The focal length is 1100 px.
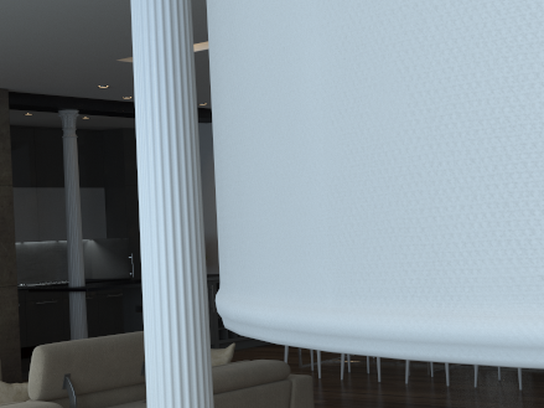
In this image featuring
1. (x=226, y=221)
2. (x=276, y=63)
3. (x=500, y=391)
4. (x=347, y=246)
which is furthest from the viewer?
(x=500, y=391)

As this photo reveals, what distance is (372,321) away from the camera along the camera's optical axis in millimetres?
381

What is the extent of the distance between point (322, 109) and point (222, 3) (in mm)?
115

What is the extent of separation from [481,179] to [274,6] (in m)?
0.13

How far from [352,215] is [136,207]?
49.7 ft

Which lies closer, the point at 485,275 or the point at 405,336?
the point at 485,275

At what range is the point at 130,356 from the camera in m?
5.47

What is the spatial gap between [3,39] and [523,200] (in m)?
8.49

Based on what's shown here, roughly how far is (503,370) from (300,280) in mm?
10418

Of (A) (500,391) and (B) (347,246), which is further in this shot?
(A) (500,391)

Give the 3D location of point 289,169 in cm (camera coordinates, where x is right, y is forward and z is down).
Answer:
(1, 43, -1)

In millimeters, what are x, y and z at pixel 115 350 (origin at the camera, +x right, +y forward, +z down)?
(-766, 5391, 719)

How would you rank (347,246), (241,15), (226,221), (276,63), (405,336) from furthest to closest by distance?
(226,221) → (241,15) → (276,63) → (347,246) → (405,336)

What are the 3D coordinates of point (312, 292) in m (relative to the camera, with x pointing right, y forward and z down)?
(0.02, 0.42, 0.03)

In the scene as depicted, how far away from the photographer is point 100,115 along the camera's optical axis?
1292 cm

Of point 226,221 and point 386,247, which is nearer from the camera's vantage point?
point 386,247

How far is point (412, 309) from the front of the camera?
14.5 inches

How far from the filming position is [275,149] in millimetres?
441

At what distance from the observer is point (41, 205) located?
14.7 m

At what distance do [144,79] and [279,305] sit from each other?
97.9 inches

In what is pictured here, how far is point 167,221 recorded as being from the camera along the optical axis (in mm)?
2850

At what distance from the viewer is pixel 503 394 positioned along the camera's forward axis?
29.4 feet

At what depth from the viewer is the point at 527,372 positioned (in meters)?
10.2
